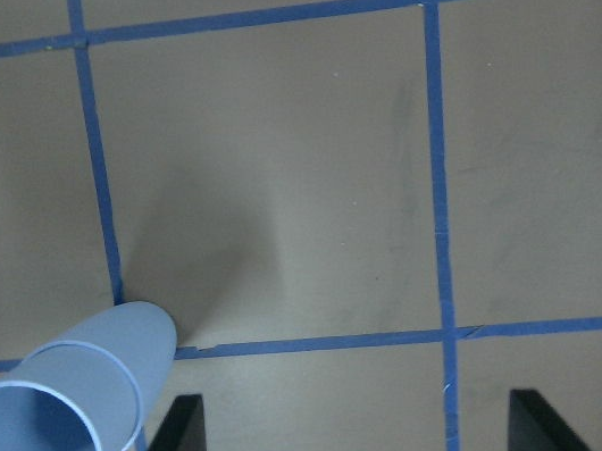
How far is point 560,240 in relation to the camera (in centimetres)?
36.5

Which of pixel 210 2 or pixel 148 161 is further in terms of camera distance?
pixel 148 161

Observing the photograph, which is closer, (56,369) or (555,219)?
(56,369)

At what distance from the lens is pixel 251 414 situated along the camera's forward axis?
0.415 m

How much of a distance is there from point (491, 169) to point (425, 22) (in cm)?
11.0

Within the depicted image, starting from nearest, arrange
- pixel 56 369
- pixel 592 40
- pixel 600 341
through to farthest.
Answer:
1. pixel 56 369
2. pixel 592 40
3. pixel 600 341

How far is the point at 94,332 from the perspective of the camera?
0.321 metres

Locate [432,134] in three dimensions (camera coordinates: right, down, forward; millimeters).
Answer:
(91, -63, 360)

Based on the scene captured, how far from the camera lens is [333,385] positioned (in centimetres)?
40.3

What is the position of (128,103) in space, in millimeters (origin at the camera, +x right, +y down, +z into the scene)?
(-122, -86, 375)

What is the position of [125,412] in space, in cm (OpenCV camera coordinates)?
(-9.6, 10.3, 29.4)

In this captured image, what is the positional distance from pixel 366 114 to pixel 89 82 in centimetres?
19.7

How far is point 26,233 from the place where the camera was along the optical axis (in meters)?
0.402

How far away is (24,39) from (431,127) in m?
0.293

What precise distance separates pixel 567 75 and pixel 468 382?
23.0 cm

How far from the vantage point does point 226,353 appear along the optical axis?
1.333 ft

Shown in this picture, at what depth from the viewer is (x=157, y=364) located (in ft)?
1.137

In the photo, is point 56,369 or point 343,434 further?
point 343,434

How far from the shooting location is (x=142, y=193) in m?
0.387

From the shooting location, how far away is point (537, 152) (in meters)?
0.355

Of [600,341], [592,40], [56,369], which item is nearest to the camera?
[56,369]

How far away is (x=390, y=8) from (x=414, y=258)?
0.173 m

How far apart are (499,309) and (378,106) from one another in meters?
0.171
